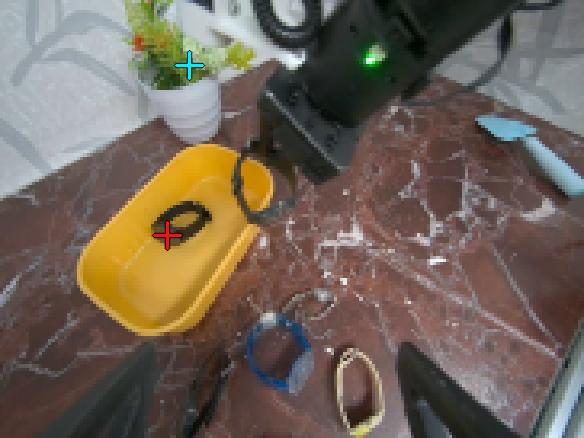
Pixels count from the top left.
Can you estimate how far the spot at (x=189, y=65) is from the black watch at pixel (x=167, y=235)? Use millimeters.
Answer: Straight line: 243 millimeters.
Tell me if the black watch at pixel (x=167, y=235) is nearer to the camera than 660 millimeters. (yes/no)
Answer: Yes
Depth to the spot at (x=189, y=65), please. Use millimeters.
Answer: Approximately 363 millimeters.
